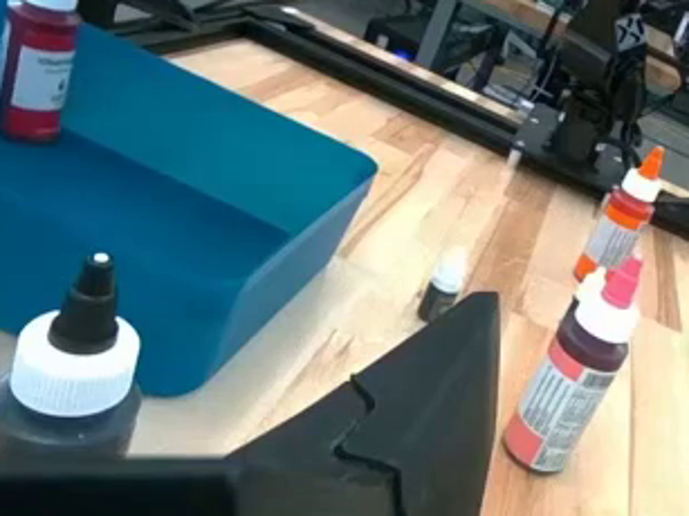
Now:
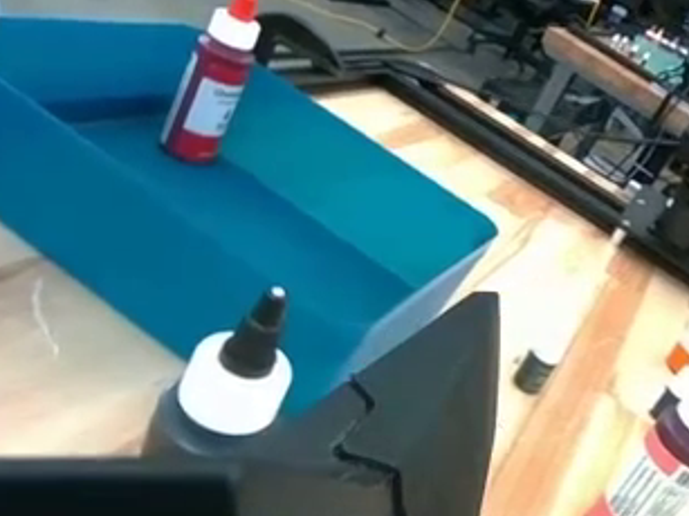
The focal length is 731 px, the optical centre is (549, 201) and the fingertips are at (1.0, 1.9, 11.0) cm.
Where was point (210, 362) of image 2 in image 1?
[39, 344]
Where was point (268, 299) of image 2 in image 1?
[91, 267]
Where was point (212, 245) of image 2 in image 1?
[47, 224]
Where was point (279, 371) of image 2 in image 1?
[124, 342]
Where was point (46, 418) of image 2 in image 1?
out of view
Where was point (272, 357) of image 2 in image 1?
[114, 328]
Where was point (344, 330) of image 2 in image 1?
[216, 291]
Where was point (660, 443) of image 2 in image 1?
[562, 349]
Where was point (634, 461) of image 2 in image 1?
[541, 372]
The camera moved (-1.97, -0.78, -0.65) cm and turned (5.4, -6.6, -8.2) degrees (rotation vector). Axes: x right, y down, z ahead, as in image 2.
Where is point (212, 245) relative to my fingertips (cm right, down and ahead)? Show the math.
Match in image 1: (47, 224)
Lens distortion: small
With the camera's turn undone = (47, 224) rotated by (-5.4, 6.6, 8.2) degrees = (158, 228)
Disparity in x = 158 - 212 = -54 px
Pixels from centre = 158 - 549 = -391 px
Depth = (focal length * move right - pixels from centre * move ahead) / disparity = (731 * (-1.97) - (-391) * (-0.65)) / (-54) = (-1440.07 - 254.15) / (-54) = -1694.22 / (-54) = 31.4 cm
Right of the camera ≈ -14.6 cm
Down from the camera ≈ 1.9 cm
Offset = (right, down, depth) - fingertips = (-14.6, 1.9, 31.4) - (1.0, 1.9, 11.0) = (-15.6, 0.0, 20.4) cm
Between the fingers? no
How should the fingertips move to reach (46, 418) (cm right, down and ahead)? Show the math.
Match in image 1: out of view, so can't triangulate
Depth by eye ≈ 27.4 cm
Right of the camera ≈ -19.2 cm
Down from the camera ≈ 8.3 cm
Offset = (right, down, depth) - fingertips = (-19.2, 8.3, 27.4) - (1.0, 1.9, 11.0) = (-20.2, 6.4, 16.4) cm
Between the fingers? no
